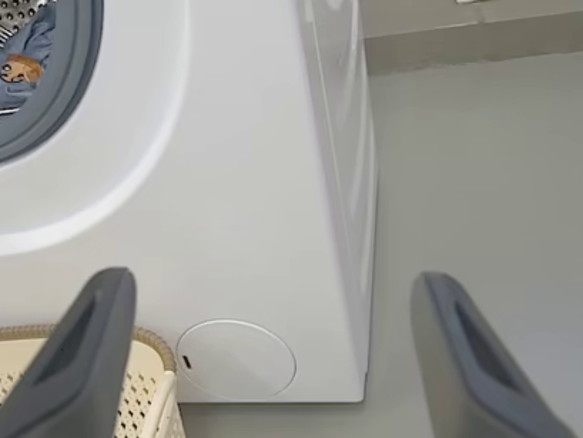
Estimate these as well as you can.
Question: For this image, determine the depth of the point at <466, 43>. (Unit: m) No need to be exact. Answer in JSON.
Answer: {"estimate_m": 1.12}

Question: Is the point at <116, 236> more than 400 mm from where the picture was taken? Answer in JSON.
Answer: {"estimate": true}

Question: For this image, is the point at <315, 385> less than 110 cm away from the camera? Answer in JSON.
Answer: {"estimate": true}

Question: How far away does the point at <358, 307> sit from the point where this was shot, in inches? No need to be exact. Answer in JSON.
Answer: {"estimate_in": 23}

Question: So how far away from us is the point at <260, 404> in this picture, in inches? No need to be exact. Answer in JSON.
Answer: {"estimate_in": 26}

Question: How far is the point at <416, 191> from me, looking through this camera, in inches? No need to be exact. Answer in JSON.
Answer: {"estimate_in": 35}

